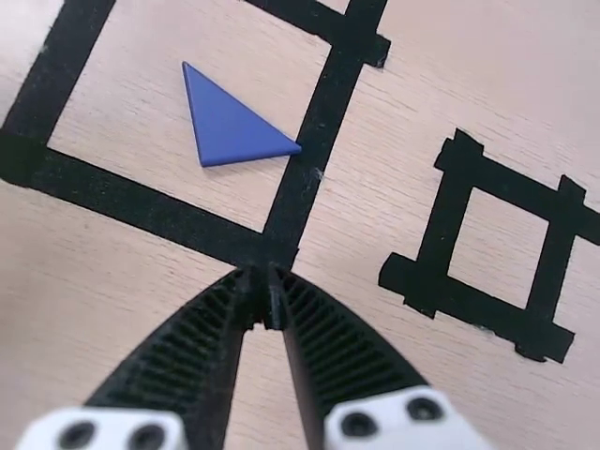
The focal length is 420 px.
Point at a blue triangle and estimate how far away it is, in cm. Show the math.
Location: (230, 123)
Edges: (200, 163), (244, 104)
Size in the image = √((244 - 200)² + (163 - 104)²) = 74 px
Physical size ≈ 3.4 cm
Distance = focal length × physical size / size in the image = 420 × 3.4 / 74 = 19.3 cm
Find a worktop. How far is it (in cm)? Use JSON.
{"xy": [95, 272], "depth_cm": 18.2}
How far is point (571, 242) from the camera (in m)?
0.238
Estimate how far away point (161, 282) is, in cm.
18.7
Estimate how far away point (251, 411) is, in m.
0.190
